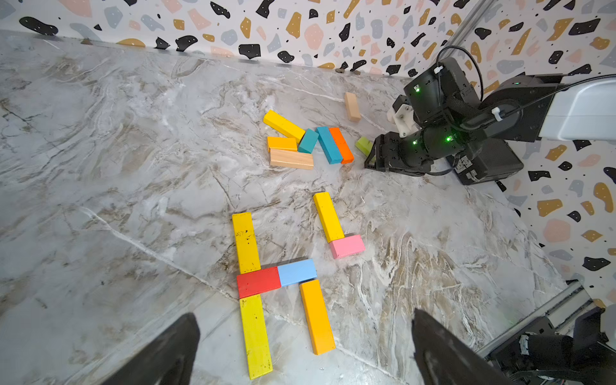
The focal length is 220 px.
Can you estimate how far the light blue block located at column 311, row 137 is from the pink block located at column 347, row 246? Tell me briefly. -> Around 23.4cm.
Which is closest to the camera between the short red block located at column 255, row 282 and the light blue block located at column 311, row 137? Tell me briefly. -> The short red block, it seems.
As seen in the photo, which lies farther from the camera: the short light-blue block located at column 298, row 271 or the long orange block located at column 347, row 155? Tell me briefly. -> The long orange block, by depth.
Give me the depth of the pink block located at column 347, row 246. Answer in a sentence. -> It's 38.1cm away.
